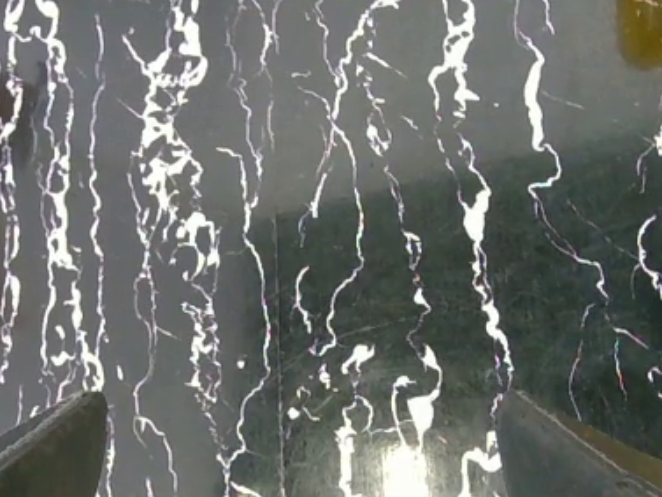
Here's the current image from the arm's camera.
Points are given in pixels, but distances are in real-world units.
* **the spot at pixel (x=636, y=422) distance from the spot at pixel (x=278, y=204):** 23.9 cm
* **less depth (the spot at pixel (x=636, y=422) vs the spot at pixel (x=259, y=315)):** the spot at pixel (x=636, y=422)
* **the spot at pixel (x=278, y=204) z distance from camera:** 43.9 cm
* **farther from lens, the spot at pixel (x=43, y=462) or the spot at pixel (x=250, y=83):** the spot at pixel (x=250, y=83)
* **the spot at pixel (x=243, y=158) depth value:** 45.8 cm
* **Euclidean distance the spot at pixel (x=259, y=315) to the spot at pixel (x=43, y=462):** 32.0 cm
